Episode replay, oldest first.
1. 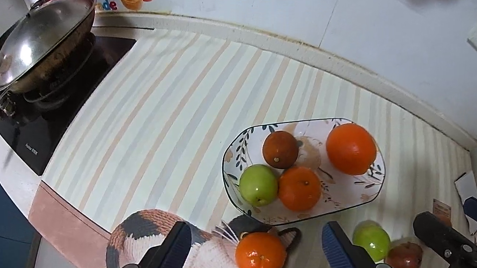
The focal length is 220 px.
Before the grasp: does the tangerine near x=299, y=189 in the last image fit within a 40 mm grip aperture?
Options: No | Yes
No

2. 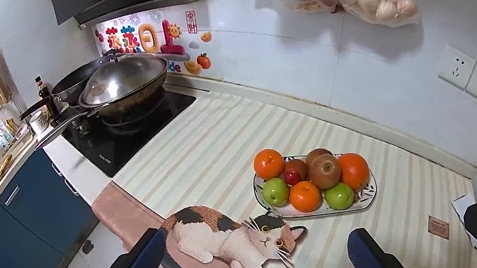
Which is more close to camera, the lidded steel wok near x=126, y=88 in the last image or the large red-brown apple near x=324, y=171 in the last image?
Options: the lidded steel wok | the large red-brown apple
the large red-brown apple

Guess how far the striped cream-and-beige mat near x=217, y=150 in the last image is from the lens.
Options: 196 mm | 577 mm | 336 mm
577 mm

